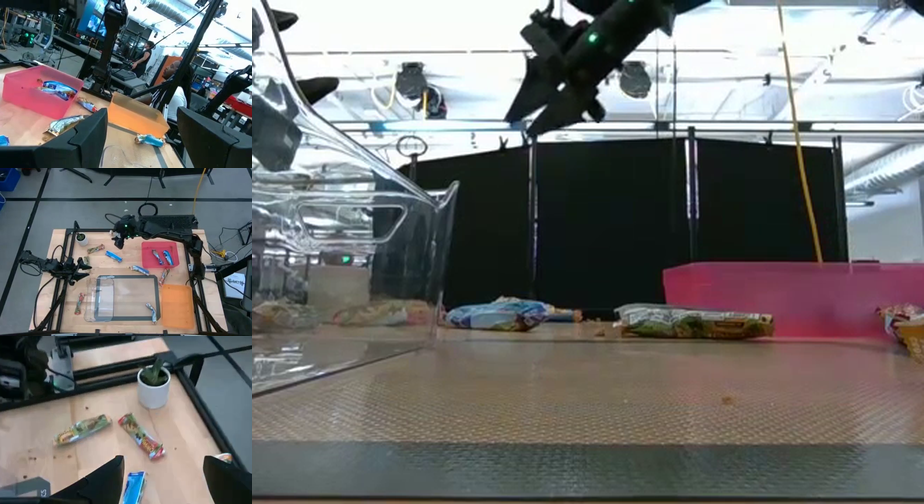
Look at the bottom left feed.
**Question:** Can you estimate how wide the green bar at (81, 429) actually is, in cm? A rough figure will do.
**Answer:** Close to 4cm.

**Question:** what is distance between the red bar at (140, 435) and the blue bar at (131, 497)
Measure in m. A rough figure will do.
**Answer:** Approximately 0.13m.

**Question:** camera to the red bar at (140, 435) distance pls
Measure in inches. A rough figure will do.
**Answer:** It's about 15in away.

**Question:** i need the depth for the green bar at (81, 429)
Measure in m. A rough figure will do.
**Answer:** I'd say 0.38m.

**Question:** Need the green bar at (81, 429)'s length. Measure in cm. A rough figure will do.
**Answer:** Around 13cm long.

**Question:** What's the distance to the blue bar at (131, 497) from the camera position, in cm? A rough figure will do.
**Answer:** Estimated at 30cm.

